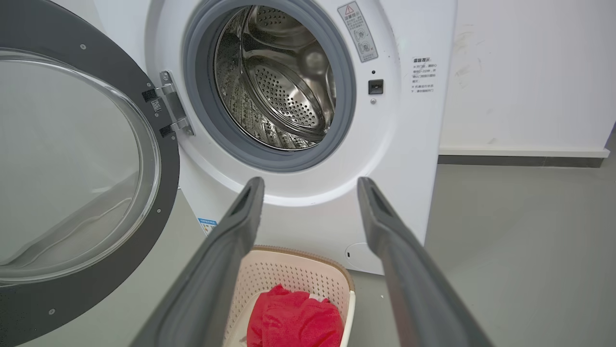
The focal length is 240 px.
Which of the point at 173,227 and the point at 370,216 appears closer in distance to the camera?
the point at 370,216

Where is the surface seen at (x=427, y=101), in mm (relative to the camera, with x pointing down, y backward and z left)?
(-101, -341, -176)

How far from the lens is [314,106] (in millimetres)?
805

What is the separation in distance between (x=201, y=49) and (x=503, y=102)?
94.8 cm

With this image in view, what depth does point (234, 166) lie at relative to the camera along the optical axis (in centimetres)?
56.0

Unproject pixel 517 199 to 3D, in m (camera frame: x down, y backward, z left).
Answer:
(0.093, -0.756, -0.695)

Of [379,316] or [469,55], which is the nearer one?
[379,316]

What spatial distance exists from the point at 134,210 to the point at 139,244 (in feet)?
0.24

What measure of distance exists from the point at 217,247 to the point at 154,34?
1.729 ft

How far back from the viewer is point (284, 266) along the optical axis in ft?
1.87

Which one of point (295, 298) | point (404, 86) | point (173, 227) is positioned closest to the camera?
point (404, 86)

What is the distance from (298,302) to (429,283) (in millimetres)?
520

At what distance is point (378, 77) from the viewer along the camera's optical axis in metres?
0.36

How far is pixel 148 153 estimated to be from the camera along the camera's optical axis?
1.545 feet

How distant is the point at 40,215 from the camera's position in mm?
355

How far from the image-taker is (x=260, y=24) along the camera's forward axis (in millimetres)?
713

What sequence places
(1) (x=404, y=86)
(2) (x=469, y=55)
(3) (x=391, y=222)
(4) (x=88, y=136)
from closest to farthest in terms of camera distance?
(3) (x=391, y=222) → (1) (x=404, y=86) → (4) (x=88, y=136) → (2) (x=469, y=55)

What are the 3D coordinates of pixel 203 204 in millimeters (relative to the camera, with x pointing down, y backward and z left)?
(91, -648, 280)

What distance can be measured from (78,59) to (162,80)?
144 mm

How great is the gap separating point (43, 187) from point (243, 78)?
558 mm

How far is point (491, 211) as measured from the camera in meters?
0.74

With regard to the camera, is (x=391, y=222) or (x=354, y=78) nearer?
(x=391, y=222)

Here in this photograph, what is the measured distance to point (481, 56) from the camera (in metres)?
0.75
